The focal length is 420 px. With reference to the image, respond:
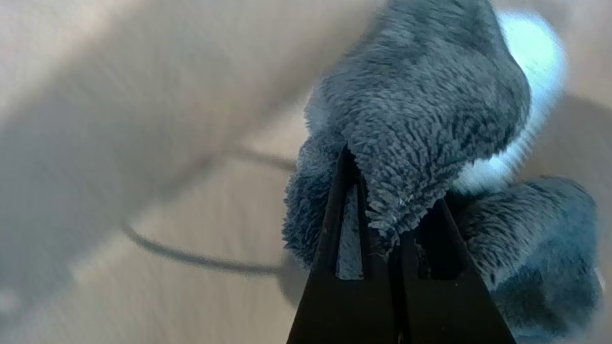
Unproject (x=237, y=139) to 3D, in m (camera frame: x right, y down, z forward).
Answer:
(-0.034, -0.016, 0.216)

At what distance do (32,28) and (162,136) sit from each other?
83 millimetres

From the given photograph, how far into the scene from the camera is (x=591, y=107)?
0.173 m

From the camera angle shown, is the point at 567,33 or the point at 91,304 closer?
the point at 567,33

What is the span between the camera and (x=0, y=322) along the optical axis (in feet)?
0.933

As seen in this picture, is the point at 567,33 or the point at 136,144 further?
the point at 136,144

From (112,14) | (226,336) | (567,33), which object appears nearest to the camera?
(567,33)

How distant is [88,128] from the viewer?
232 millimetres

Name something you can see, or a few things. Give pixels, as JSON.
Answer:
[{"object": "grey terry cloth", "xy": [427, 108]}]

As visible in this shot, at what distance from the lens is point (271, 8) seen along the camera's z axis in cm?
19.4

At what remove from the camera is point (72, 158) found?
239mm

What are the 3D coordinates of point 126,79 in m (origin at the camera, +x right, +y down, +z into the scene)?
(-0.090, -0.047, 0.220)

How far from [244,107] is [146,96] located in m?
0.051

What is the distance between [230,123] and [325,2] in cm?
7.5

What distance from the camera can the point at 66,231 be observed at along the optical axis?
0.833ft

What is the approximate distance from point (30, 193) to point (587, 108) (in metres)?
0.292

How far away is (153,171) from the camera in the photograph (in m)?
0.231

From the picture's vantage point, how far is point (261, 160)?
217 mm
